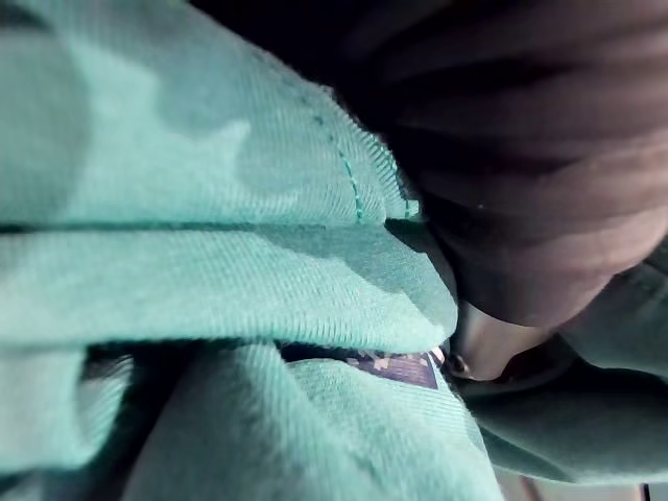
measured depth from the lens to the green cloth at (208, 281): 48 millimetres
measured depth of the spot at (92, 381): 47 millimetres
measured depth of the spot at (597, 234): 60 millimetres
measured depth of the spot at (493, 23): 48 millimetres
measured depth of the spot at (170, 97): 47 millimetres
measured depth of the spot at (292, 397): 48 millimetres
